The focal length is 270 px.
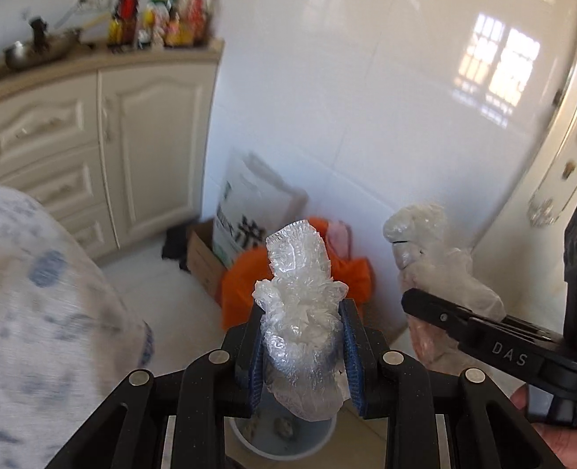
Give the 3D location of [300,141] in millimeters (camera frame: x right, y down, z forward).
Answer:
(34, -265, 769)

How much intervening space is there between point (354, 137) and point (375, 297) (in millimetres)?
461

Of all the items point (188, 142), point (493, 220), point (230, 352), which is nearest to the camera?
point (230, 352)

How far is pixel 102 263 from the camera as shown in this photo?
950 millimetres

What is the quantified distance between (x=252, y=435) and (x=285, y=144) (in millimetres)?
863

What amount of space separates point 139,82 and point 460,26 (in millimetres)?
846

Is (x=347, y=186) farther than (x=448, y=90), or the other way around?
(x=347, y=186)

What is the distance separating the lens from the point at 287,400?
96mm

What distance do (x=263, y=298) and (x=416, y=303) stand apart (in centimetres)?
12.9

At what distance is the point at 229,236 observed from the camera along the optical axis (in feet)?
3.08

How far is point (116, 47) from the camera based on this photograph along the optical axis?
66.8 cm

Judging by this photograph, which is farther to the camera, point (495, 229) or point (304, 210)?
point (304, 210)

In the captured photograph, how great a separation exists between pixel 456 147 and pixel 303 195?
0.42 m

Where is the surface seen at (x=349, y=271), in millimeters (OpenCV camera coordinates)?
(157, 94, 701)

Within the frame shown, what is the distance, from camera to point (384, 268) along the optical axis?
730 mm

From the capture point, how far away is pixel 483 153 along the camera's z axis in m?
0.45

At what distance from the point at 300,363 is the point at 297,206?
69.8cm

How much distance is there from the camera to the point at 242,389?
7.0 centimetres

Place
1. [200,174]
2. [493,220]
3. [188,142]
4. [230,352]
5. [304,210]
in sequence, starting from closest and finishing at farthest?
[230,352] → [493,220] → [304,210] → [188,142] → [200,174]

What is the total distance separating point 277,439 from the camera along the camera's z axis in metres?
0.64

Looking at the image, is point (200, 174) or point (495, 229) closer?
point (495, 229)

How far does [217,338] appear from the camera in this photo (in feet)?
2.92

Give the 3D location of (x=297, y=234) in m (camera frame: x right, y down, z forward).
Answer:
(0.004, 0.000, 0.134)
